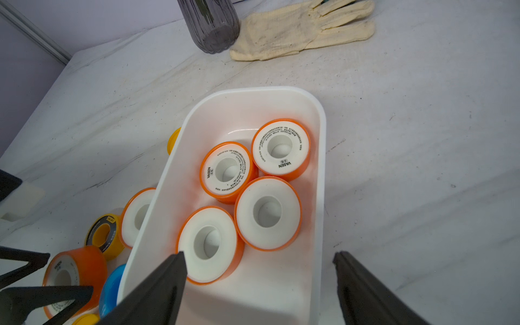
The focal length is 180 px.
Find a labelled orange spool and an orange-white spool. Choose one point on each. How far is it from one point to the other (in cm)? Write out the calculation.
Labelled orange spool: pixel (228, 167), depth ≈ 24.1 cm
Orange-white spool: pixel (280, 146), depth ≈ 23.4 cm
Gap in the image plane ≈ 7.3 cm
Depth gap = 24.1 − 23.4 = 0.7 cm
Straight-line distance = √(gap in the image plane² + depth gap²) = √(7.3² + 0.7²) = 7.3 cm
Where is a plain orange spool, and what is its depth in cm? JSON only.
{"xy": [78, 266], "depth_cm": 20.6}
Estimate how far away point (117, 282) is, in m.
0.210
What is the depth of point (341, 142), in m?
0.229
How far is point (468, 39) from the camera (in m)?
0.243
